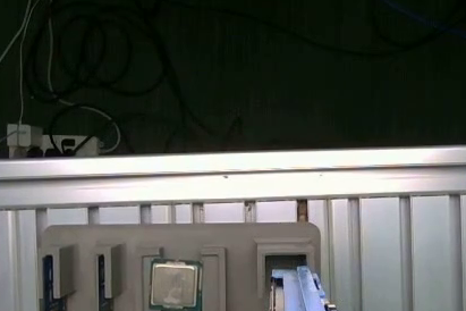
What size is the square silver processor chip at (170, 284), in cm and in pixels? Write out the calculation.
Physical size ≈ 3.5 cm
Endpoints: (151, 284), (200, 286)
Apparent size = sqrt((200 - 151)^2 + (286 - 284)^2) = 49 px
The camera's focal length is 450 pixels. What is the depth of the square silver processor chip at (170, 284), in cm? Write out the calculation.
Depth = focal length * physical size / apparent size = 450 * 3.5 / 49 = 32.1 cm
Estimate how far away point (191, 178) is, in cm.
34.2
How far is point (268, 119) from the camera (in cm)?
117.6
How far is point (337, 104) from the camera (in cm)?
118.2
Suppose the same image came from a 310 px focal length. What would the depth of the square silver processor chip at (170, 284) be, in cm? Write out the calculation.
Depth = focal length * physical size / apparent size = 310 * 3.5 / 49 = 22.1 cm
